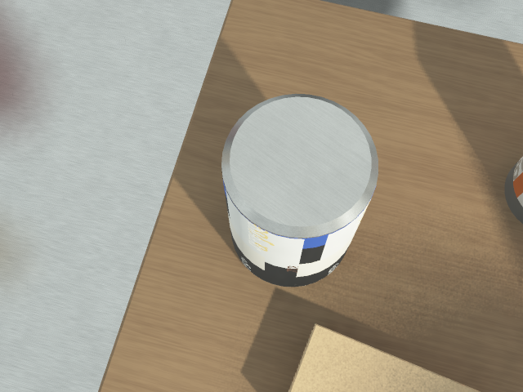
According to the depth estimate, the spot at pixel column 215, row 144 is forty-two centimetres from the camera.
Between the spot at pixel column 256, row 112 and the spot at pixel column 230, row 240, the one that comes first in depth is the spot at pixel column 256, row 112.
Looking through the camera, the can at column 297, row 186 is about twenty-nine centimetres away.
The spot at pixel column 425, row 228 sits forty centimetres from the camera.
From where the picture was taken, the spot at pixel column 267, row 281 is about thirty-eight centimetres away.
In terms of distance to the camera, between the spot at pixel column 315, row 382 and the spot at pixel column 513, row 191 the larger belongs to the spot at pixel column 513, row 191.
